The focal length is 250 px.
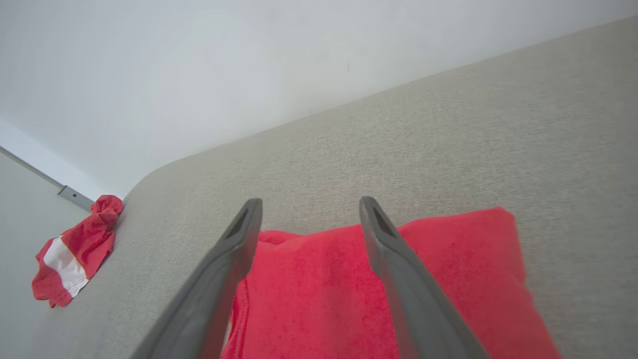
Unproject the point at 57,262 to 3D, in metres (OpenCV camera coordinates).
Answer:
(-0.440, 0.107, 0.388)

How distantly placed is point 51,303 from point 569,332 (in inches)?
25.55

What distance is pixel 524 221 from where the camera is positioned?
16.5cm

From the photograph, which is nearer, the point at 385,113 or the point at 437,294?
the point at 437,294

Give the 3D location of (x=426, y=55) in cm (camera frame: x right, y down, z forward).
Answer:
(19.6, -26.3, 44.6)

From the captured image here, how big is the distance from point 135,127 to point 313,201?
722mm

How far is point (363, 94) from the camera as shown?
1.713 ft

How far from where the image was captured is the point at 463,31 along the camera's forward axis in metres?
0.41

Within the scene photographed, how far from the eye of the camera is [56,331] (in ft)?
1.20

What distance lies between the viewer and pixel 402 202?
0.22 m

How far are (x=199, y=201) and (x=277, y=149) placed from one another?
147 mm

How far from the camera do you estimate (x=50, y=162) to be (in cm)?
85.9

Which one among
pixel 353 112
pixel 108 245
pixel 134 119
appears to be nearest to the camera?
pixel 353 112

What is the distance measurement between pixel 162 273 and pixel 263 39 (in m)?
0.45

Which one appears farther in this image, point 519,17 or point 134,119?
point 134,119

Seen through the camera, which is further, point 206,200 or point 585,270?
point 206,200

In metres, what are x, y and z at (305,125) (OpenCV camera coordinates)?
(-0.024, -0.118, 0.397)

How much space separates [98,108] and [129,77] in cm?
19.1

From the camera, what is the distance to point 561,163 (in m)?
0.18

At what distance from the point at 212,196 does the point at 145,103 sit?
47.1 cm

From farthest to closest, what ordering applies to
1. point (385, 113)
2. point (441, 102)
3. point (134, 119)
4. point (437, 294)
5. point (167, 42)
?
point (134, 119) → point (167, 42) → point (385, 113) → point (441, 102) → point (437, 294)

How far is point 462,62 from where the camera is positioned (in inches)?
17.40

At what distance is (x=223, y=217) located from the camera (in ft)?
1.05
